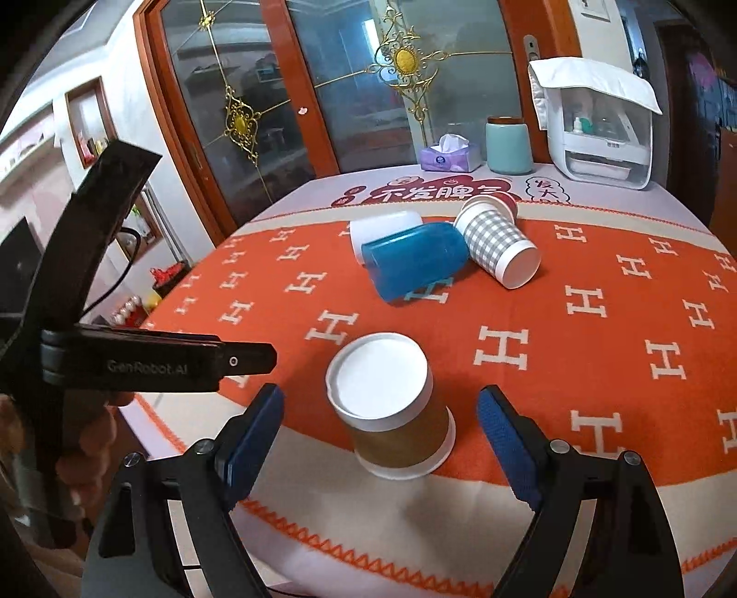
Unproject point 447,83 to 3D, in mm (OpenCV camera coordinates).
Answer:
(192, -670, 589)

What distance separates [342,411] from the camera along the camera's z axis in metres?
0.134

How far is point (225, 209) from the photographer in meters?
1.202

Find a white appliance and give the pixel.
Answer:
[604, 147]

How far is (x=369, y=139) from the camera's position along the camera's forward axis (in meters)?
0.793

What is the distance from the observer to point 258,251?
53.0 centimetres

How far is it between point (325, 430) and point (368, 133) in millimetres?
887

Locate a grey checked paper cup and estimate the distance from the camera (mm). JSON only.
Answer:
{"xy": [500, 246], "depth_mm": 258}

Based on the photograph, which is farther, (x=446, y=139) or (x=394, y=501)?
(x=446, y=139)

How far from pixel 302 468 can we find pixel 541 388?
201 mm

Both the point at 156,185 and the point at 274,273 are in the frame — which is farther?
the point at 156,185

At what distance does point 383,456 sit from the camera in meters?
0.152

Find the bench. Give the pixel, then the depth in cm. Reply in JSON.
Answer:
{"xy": [323, 515], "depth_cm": 16.3}

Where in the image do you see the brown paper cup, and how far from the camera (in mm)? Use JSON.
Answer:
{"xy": [392, 405], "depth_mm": 128}

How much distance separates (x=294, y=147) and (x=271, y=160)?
0.430 ft

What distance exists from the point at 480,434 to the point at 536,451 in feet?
0.400

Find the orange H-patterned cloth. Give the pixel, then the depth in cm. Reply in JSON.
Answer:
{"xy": [576, 368], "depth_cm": 19.6}

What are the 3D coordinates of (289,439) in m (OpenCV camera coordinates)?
(-0.078, 0.105, 0.217)

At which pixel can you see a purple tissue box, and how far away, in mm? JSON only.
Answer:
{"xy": [445, 159], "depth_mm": 619}

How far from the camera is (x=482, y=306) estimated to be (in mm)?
276

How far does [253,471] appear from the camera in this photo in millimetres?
78

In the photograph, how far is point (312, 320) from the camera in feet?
1.068

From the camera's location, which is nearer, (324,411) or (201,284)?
(324,411)
